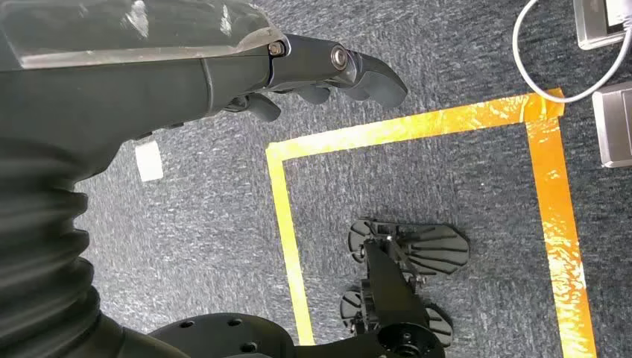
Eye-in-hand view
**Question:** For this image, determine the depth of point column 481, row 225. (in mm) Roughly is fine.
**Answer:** Somewhere near 588 mm.

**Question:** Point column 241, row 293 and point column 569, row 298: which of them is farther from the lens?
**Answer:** Point column 241, row 293, by depth.

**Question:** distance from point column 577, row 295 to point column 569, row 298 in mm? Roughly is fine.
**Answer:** Best guess: 13 mm.

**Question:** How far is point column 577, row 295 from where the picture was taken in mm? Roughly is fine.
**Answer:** Approximately 534 mm.

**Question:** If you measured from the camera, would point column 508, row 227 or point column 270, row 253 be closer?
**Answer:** The closer one is point column 508, row 227.

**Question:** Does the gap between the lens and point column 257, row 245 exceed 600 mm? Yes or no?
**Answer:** yes

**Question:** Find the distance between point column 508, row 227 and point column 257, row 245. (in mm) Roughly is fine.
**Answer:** Best guess: 593 mm.

